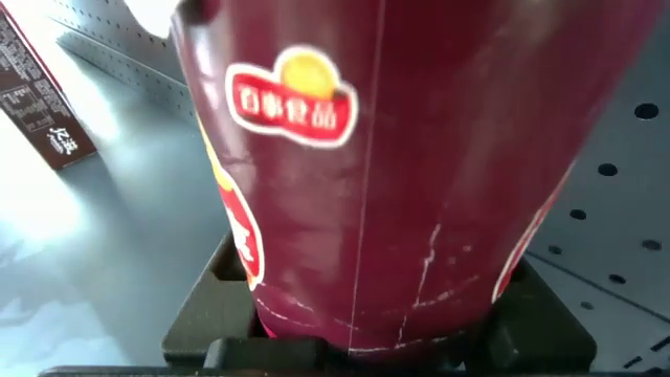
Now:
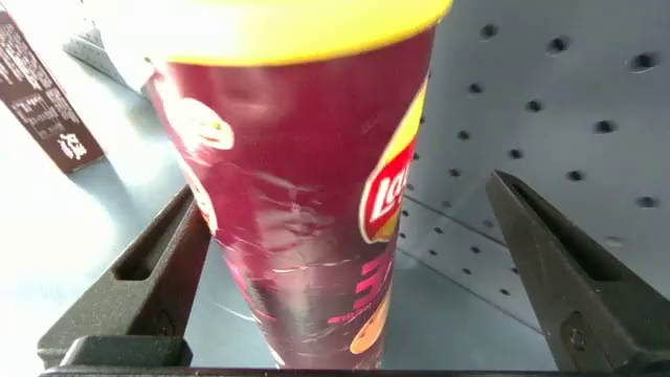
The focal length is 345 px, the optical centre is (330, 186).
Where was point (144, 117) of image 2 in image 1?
[137, 114]
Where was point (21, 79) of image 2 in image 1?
[8, 68]
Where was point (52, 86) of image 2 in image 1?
[42, 77]
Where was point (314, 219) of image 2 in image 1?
moved
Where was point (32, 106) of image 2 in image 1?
[20, 97]
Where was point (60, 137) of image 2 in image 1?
[49, 131]
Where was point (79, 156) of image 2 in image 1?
[69, 151]
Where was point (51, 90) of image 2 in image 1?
[40, 81]
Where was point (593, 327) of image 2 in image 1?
on the gripper
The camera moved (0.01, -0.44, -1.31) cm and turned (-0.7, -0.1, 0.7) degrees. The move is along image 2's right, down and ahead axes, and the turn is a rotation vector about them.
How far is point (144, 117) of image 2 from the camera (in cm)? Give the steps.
Match in image 1: (137, 114)
Lens distortion: small
With the camera's turn undone = (137, 114) rotated by (0.7, 0.1, -0.7) degrees = (136, 112)
Shift in x = 136 - 144 = -8 px, too small to triangulate
Depth ≈ 44.4 cm
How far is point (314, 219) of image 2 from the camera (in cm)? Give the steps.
Match in image 1: it moved, so can't triangulate
Depth ≈ 7.5 cm
